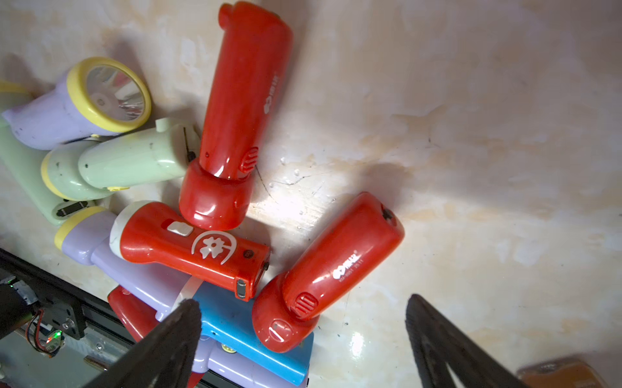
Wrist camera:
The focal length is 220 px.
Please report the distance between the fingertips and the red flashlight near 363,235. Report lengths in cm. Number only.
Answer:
4.9
